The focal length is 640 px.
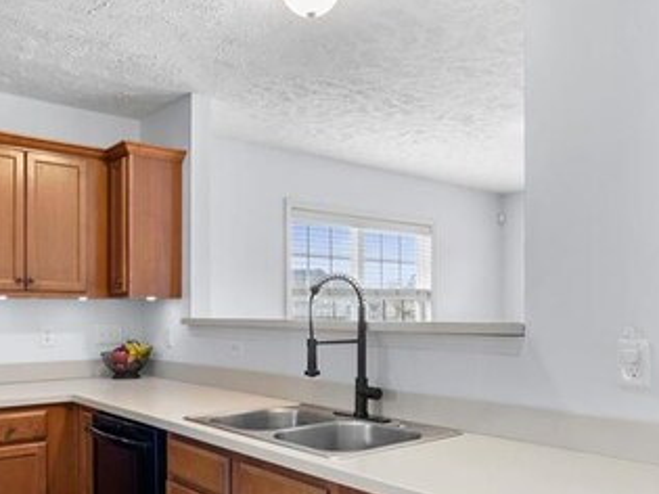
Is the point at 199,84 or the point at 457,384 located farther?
the point at 199,84

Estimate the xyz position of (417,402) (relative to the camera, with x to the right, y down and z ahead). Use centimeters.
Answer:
(30, 55, 221)

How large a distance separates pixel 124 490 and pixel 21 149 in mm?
1840

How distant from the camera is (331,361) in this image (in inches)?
100

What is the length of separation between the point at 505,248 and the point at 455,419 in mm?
5163

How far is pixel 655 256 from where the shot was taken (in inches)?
67.5

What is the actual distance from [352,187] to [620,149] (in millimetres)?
3712

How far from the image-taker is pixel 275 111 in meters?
4.02

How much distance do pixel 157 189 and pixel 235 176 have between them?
1.16m

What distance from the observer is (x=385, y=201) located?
5.77 meters

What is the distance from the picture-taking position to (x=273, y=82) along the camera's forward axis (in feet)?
11.5

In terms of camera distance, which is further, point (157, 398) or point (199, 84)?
point (199, 84)

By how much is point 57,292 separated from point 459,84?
7.94ft

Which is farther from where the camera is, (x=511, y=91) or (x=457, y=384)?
(x=511, y=91)

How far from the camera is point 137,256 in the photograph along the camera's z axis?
3456 mm

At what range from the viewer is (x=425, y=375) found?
2214 mm

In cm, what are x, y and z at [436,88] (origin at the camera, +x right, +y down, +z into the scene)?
(58, -85, 366)

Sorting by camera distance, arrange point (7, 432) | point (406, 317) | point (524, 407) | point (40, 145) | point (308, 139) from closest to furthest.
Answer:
point (524, 407)
point (7, 432)
point (40, 145)
point (308, 139)
point (406, 317)

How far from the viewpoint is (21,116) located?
11.9ft

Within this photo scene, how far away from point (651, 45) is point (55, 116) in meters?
3.16

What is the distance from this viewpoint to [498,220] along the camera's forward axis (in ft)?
22.9

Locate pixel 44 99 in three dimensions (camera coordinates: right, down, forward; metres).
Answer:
(-1.62, -0.83, 3.67)

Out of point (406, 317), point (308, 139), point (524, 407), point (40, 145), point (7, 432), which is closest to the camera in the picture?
point (524, 407)
